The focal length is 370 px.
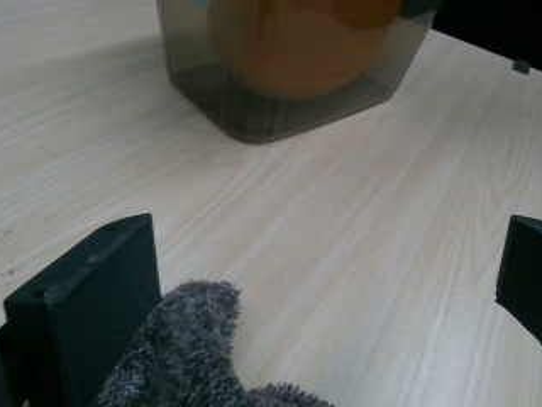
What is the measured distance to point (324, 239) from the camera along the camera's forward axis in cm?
21.6

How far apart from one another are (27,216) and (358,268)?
180mm

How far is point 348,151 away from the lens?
283 mm

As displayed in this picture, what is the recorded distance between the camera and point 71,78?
11.75 inches

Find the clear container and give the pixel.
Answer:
(292, 68)

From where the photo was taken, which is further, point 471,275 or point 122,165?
point 122,165

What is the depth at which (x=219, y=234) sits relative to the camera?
0.209 m

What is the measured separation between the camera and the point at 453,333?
18.4 cm

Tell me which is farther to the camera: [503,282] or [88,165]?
[88,165]

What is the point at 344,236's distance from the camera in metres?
0.221

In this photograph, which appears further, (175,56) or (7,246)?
(175,56)

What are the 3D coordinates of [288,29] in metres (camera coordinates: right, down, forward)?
(0.011, -0.101, 0.212)

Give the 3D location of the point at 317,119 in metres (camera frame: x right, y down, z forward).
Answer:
(0.037, -0.067, 0.291)

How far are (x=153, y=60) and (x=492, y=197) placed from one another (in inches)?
12.17

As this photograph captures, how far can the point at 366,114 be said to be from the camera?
0.328 meters

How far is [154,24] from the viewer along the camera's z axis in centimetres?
39.3

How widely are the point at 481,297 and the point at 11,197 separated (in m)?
0.267

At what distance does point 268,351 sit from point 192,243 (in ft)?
0.235
